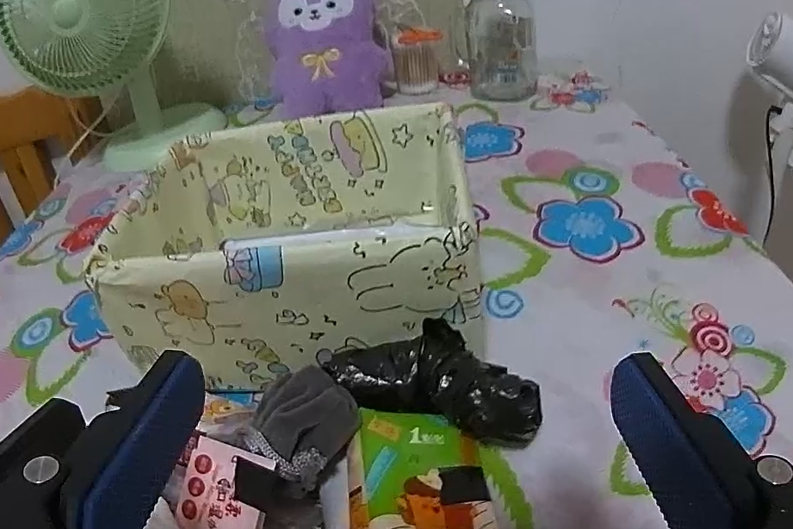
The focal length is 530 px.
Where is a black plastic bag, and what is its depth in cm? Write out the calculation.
Location: (432, 372)
Endpoints: (425, 412), (450, 326)
Apparent size = √((450 - 425)² + (412 - 326)²) = 90 px
Real size ≈ 4.1 cm
Distance = focal length · real size / apparent size = 530 · 4.1 / 90 = 24.1 cm
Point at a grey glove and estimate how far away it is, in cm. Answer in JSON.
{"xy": [307, 415], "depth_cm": 20.5}
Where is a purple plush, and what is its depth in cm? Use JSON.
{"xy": [331, 65], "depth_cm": 58.0}
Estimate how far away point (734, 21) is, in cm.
68.4
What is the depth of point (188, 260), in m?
0.225
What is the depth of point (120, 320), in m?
0.243
